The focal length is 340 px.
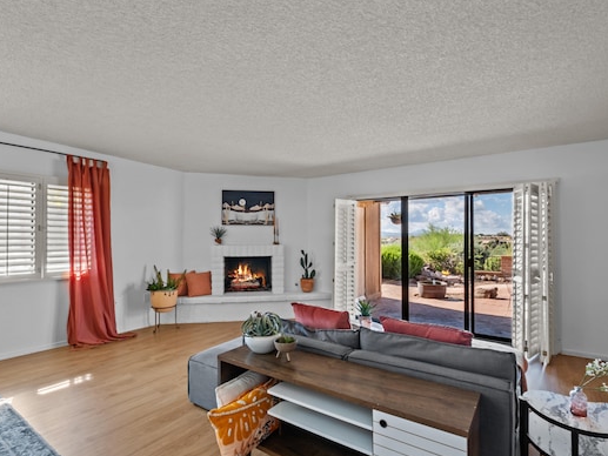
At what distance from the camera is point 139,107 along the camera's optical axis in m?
2.91

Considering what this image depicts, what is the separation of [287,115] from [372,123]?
822mm

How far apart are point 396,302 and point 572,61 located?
4404mm

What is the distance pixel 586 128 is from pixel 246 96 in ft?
10.8

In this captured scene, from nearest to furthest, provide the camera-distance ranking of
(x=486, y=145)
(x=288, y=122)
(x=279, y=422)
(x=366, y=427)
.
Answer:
1. (x=366, y=427)
2. (x=279, y=422)
3. (x=288, y=122)
4. (x=486, y=145)

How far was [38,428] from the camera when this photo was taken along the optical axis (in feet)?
7.75

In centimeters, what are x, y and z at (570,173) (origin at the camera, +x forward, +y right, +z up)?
(395, 306, 62)

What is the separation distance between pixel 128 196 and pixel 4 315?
6.47ft

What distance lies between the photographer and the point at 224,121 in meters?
3.25

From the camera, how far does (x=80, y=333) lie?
4078mm

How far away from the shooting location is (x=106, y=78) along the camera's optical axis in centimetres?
239

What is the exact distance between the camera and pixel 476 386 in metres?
1.56

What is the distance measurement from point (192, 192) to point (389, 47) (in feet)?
14.3

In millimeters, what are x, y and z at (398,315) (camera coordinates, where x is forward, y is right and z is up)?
(5565, 1536, -1431)

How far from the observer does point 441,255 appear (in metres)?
5.28

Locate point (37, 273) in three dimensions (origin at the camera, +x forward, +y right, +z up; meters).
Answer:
(3.90, -3.04, -0.52)

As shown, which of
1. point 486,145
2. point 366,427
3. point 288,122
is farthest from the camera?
point 486,145

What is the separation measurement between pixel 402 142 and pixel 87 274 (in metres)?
4.08

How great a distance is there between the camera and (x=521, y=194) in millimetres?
3825

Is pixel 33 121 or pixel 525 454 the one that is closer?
pixel 525 454

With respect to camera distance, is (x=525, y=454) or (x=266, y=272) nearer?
(x=525, y=454)

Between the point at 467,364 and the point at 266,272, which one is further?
the point at 266,272

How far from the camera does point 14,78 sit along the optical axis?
95.1 inches
